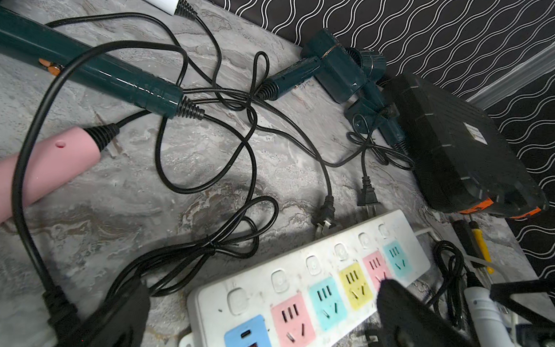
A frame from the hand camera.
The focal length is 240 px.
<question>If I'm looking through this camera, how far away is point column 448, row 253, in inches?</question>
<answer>16.6 in</answer>
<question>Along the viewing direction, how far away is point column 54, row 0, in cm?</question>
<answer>24.7 cm</answer>
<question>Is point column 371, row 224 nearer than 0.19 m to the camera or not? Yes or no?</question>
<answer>No</answer>
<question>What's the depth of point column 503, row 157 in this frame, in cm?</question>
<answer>56.3 cm</answer>
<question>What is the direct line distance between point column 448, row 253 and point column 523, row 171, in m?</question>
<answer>0.357 m</answer>
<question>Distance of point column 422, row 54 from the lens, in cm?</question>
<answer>59.7 cm</answer>
